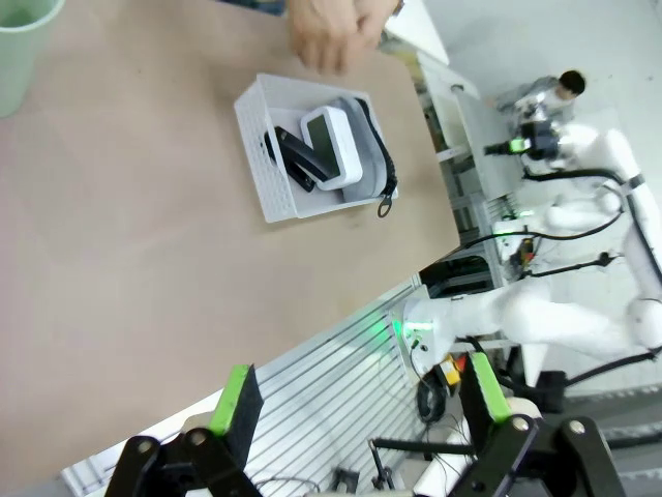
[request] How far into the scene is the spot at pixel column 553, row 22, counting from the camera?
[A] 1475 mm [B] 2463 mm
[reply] B
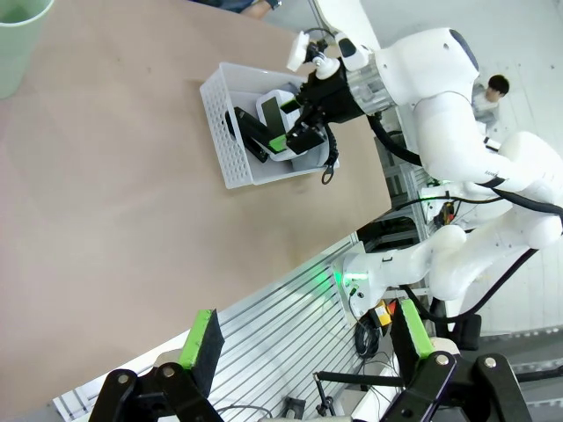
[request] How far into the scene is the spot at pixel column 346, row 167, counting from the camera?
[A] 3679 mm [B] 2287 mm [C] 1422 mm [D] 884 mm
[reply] D
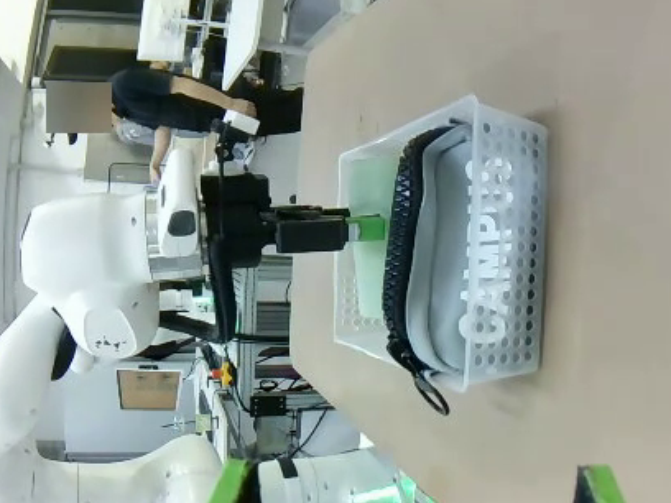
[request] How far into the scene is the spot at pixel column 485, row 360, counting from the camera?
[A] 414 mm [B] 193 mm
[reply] A
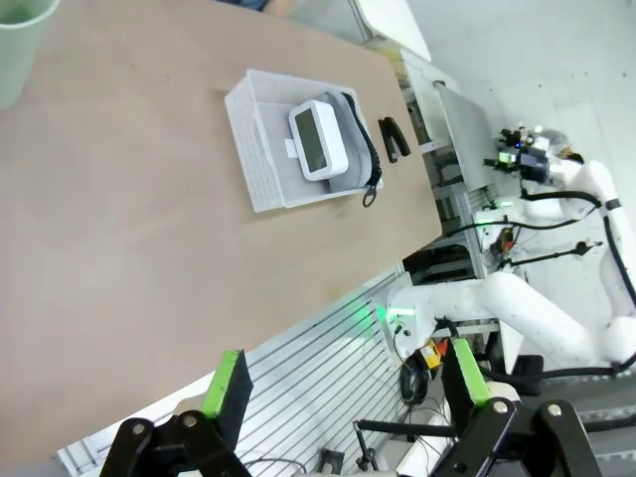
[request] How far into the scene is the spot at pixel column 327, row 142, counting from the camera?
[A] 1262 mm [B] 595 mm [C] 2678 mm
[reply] B
